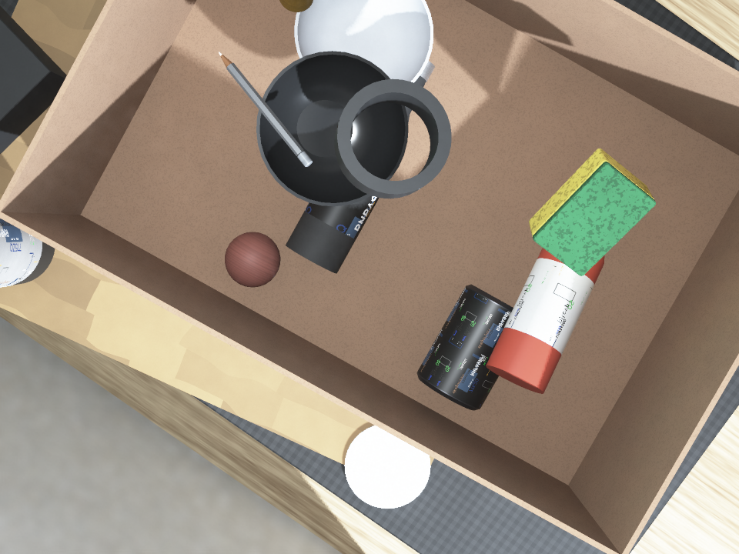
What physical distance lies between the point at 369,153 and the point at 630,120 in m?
0.29

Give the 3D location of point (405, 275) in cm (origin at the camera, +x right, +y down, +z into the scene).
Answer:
(3.8, -0.2, 100.9)

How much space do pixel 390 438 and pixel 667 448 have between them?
0.992 feet

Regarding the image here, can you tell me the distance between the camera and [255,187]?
1004 millimetres

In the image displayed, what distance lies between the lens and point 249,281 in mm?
963

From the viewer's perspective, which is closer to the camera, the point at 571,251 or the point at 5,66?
the point at 571,251

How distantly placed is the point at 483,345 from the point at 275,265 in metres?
0.22

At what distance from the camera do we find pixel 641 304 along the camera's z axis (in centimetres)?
101.0

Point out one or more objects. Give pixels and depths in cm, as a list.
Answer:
- bowl [314, 123]: 91.6 cm

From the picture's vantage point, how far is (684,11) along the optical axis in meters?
1.79

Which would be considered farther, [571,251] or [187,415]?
[187,415]

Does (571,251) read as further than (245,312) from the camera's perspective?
No

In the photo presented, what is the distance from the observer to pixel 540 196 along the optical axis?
1004 millimetres

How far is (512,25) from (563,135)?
0.12m

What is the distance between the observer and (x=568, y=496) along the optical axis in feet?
3.11

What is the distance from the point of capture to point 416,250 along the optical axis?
1008 millimetres

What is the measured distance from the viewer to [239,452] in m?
1.84

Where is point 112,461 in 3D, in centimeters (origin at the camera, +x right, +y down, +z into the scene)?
(-41.3, 29.6, 153.7)
